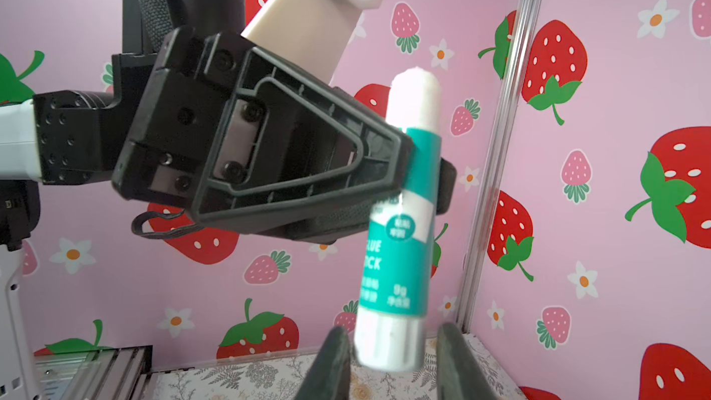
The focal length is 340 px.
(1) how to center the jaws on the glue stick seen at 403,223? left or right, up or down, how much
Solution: The end effector points straight at the glue stick seen at 403,223 after shifting 0.3 centimetres to the right and 2.6 centimetres up.
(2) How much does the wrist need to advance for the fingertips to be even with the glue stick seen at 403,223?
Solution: The axial distance from the jaws to the glue stick seen at 403,223 is 1.9 centimetres.
